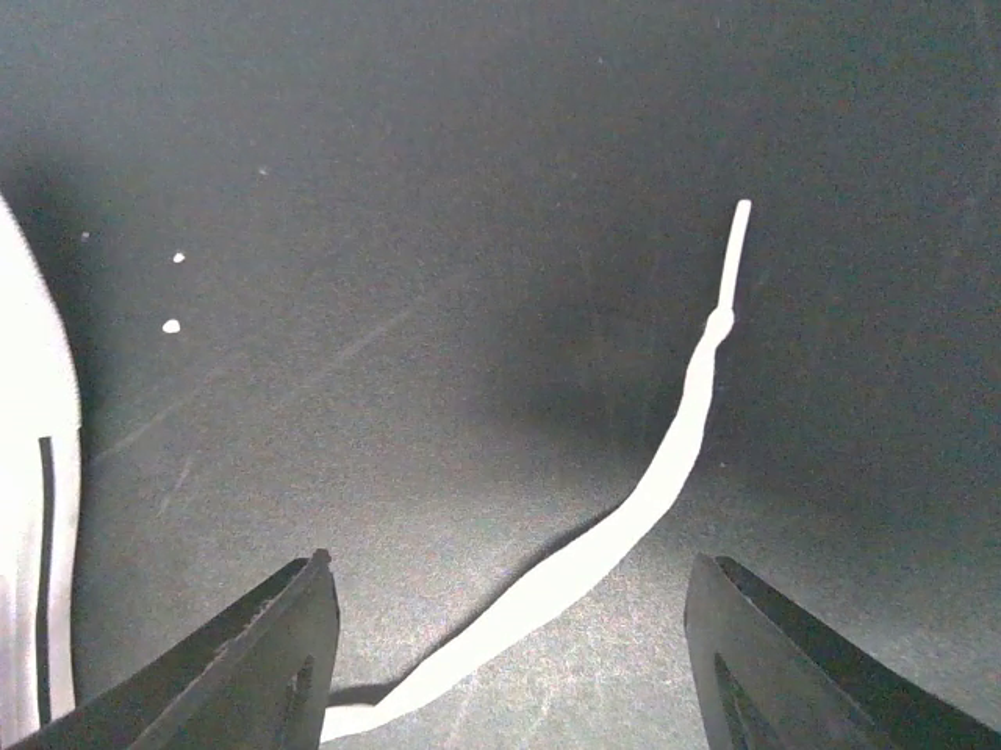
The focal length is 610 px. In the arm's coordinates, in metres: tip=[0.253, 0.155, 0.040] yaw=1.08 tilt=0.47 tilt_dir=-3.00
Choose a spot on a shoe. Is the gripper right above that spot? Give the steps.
Shoe: pixel (39, 397)
Spot straight below the gripper: (557, 523)
Offset right in the picture ≈ -0.125 m
Offset up in the picture ≈ 0.025 m
Picture right, in the arm's axes = (cos(yaw), sin(yaw)) = (cos(1.08), sin(1.08)) = (0.471, 0.882)
Picture up, in the arm's axes = (-sin(yaw), cos(yaw)) = (-0.882, 0.471)
Move = offset right * picture right + offset up * picture up = -0.125 * (0.471, 0.882) + 0.025 * (-0.882, 0.471) = (-0.081, -0.098) m
Goal = tip + move = (0.253, 0.155) + (-0.081, -0.098) = (0.172, 0.057) m
Length of the move = sqrt((-0.081)^2 + (-0.098)^2) = 0.127 m
Lined up (within 0.02 m)? 0.127 >= 0.02, so no
